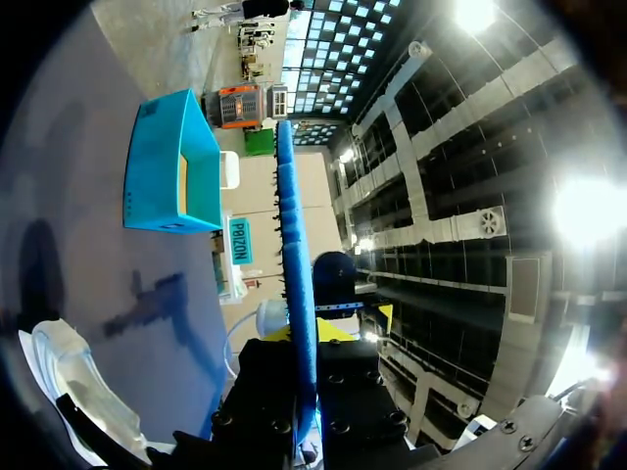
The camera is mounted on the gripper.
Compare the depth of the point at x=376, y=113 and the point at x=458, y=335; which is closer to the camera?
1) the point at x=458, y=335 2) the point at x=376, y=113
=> 1
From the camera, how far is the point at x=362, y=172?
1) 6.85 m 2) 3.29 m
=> 1
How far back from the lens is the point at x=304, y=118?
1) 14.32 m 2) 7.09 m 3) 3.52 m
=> 2
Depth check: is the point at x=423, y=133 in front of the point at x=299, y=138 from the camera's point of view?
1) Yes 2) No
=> 1
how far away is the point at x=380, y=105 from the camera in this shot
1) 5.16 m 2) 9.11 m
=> 1
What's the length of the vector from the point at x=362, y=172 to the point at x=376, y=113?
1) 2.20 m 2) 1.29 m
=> 1
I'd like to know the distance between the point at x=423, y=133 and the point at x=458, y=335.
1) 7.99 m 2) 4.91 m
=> 2
